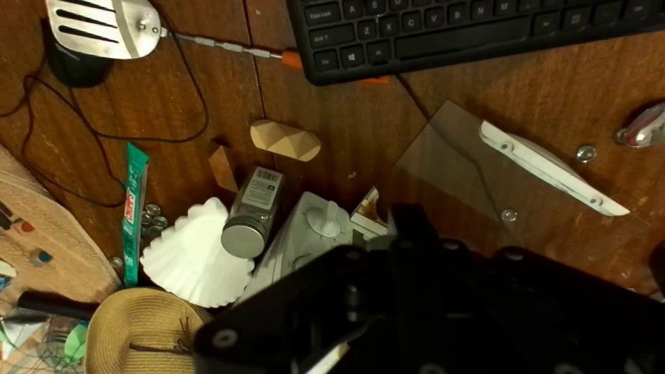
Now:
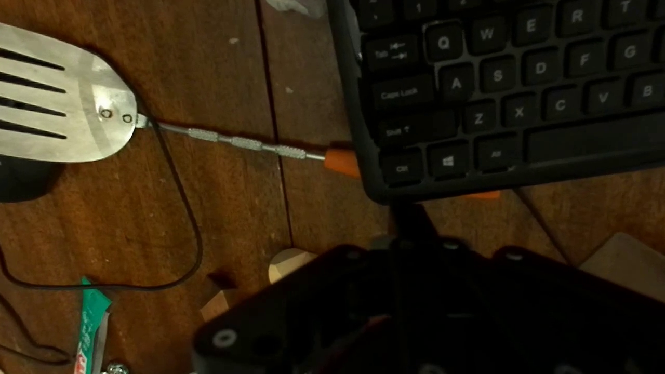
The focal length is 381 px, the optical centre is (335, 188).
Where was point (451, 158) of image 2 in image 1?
[353, 55]
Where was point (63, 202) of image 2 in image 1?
[112, 89]
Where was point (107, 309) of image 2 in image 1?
[146, 162]
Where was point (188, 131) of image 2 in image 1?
[194, 39]
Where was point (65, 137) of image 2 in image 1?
[117, 42]
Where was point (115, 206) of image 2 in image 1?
[148, 92]
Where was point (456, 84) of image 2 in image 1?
[352, 9]
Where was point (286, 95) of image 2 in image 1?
[256, 15]
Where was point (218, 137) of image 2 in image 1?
[214, 43]
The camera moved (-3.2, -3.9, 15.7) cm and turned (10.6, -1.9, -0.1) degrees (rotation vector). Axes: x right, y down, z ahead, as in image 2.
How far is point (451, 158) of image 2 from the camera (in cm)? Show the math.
In image 1: (353, 55)
Lens distortion: small
Without the rotation = (353, 55) rotated by (-10.6, 1.9, 0.1) degrees = (365, 130)
Shift in x = 365 - 451 = -86 px
Pixels from centre = 365 - 335 = 30 px
Depth = (focal length * move right - pixels from centre * move ahead) / shift = (381 * (-3.2) - 30 * 15.7) / (-86) = (-1219.2 - 471) / (-86) = -1690.2 / (-86) = 19.7 cm
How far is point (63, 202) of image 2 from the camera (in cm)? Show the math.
In image 1: (112, 89)
Lens distortion: small
Without the rotation = (112, 89) rotated by (-10.6, 1.9, 0.1) degrees = (135, 162)
Shift in x = 135 - 63 = 72 px
Pixels from centre = 135 - 335 = -200 px
Depth = (focal length * move right - pixels from centre * move ahead) / shift = (381 * (-3.2) - (-200) * 15.7) / 72 = (-1219.2 - (-3140)) / 72 = 1920.8 / 72 = 26.7 cm
